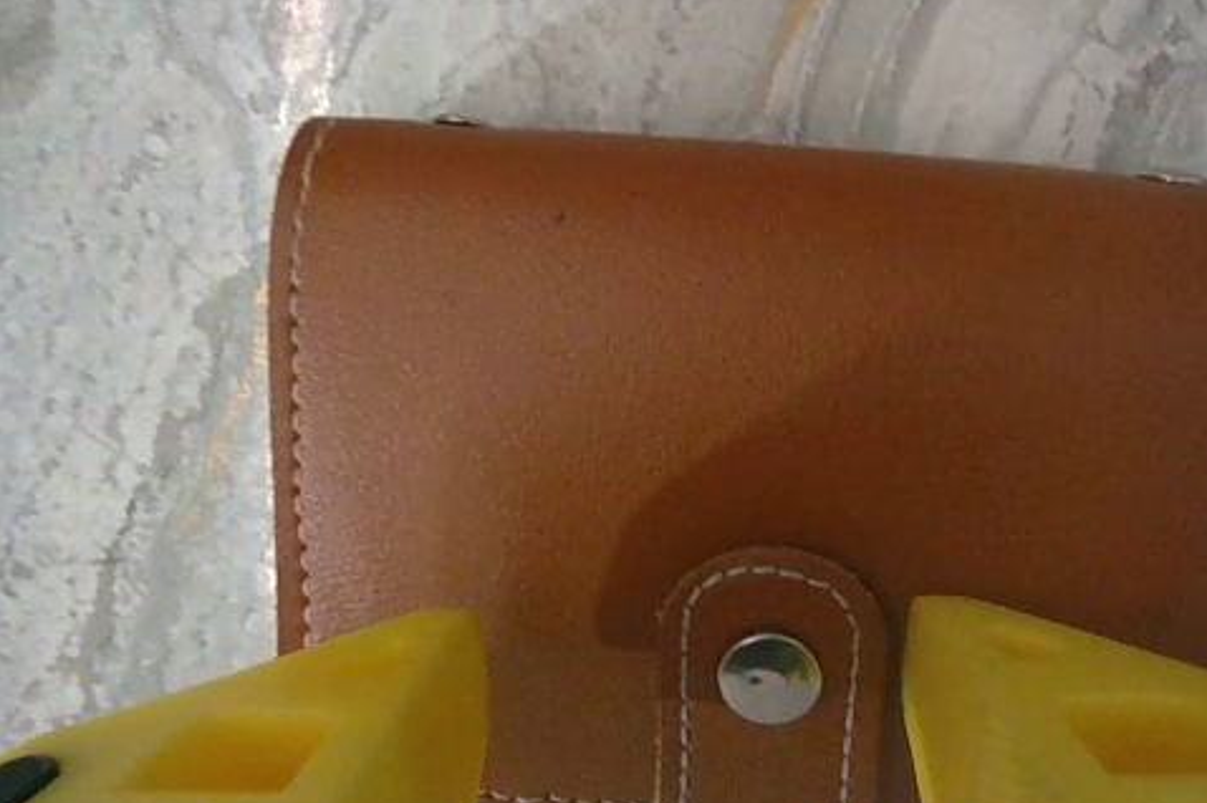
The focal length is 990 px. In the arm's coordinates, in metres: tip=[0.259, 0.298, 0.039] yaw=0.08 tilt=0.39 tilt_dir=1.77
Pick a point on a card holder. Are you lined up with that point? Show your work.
Card holder: pixel (809, 374)
Spot straight below the gripper: (696, 647)
Gap right in the image: about 0.011 m
Gap up in the image: about 0.027 m
Image right, in the arm's axes = (cos(yaw), sin(yaw)) = (cos(0.08), sin(0.08)) = (0.997, 0.080)
Image up, in the arm's axes = (-sin(yaw), cos(yaw)) = (-0.080, 0.997)
Move = gap right * image right + gap up * image up = 0.011 * (0.997, 0.080) + 0.027 * (-0.080, 0.997) = (0.009, 0.028) m
Target = tip + move = (0.259, 0.298) + (0.009, 0.028) = (0.268, 0.326) m
Length of the move = sqrt(0.009^2 + 0.028^2) = 0.029 m
Lined up (within 0.02 m)? 0.029 >= 0.02, so no
